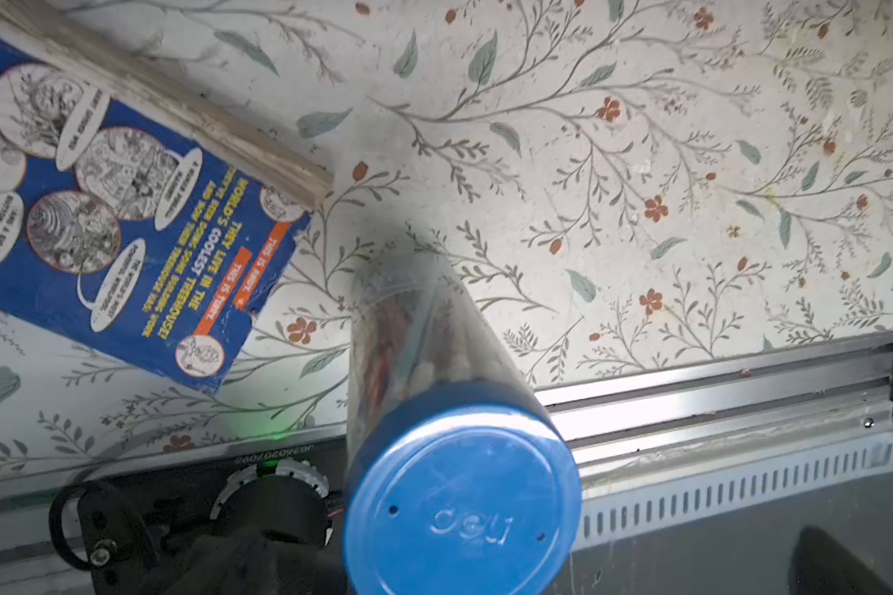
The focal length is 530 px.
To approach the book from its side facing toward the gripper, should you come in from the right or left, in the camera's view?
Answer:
Right
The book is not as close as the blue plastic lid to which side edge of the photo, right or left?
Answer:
Right
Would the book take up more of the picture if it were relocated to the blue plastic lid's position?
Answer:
Yes
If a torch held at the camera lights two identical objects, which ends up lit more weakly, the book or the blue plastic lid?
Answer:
The book
